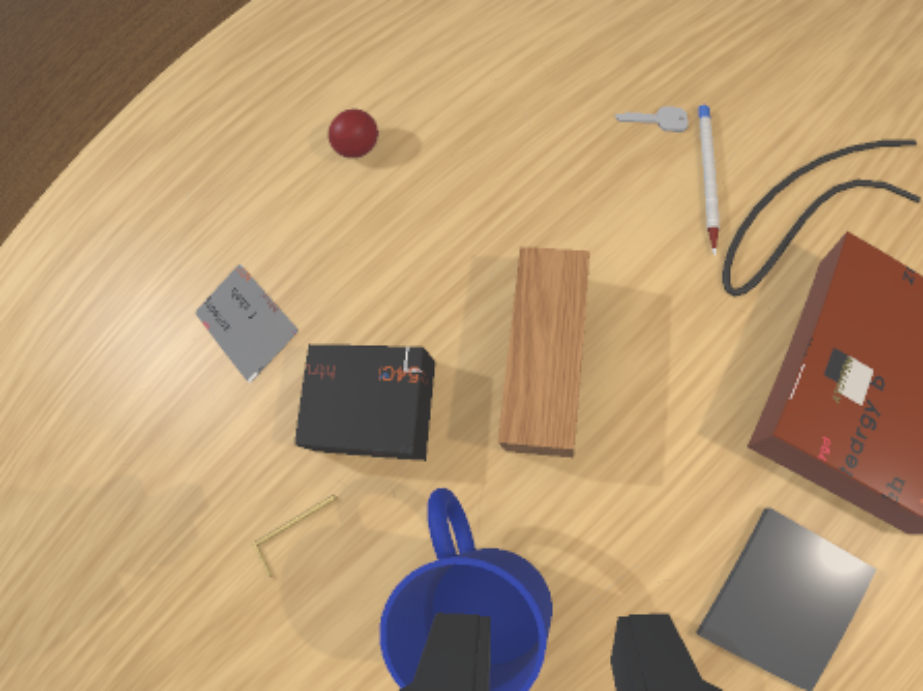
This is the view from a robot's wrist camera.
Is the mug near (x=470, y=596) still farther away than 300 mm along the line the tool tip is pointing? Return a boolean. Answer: false
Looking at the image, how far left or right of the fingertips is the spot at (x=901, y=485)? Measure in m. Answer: 0.218 m right
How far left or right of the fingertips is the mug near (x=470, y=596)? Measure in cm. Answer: 3.4 cm left
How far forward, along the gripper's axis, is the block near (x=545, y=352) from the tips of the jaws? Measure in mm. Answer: 232 mm
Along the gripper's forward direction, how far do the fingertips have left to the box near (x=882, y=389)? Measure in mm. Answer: 193 mm
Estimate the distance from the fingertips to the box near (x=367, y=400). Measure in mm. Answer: 257 mm
